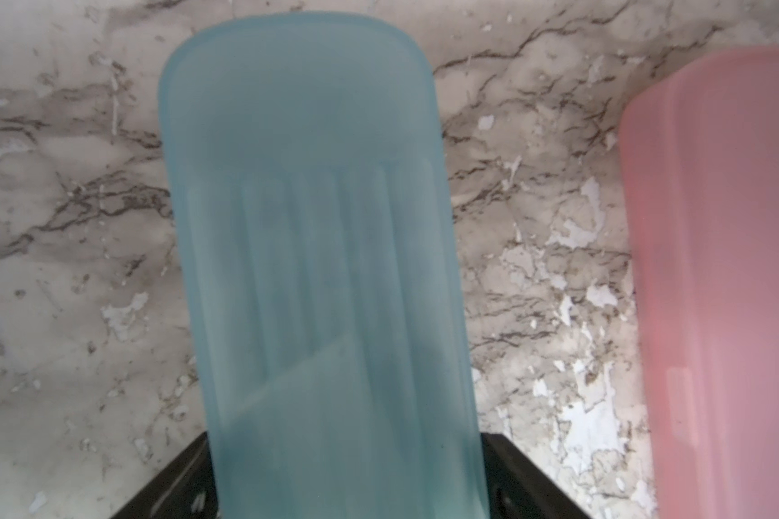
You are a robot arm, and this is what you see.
Along the gripper's pointing direction, the pink case located at <709, 286> lies ahead of the fingertips by 2.1 cm.
From the hand's current position, the pink case located at <709, 286> is to the right.
